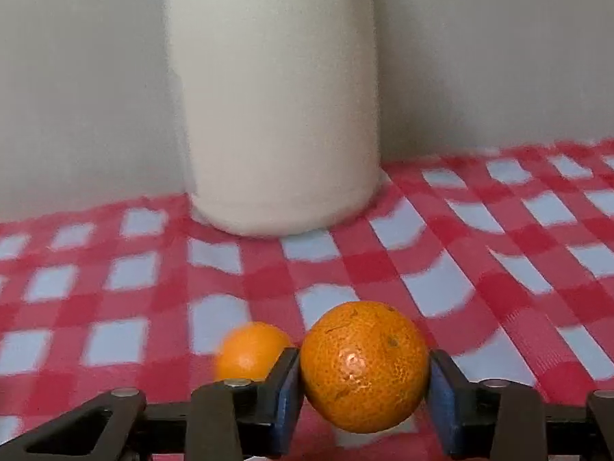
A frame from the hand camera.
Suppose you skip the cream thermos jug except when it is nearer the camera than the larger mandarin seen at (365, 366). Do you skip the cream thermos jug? Yes
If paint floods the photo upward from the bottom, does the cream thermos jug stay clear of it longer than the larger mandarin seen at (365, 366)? Yes
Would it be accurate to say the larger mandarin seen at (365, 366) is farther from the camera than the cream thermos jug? No
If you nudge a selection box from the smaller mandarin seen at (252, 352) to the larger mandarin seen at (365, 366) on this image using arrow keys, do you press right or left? Right
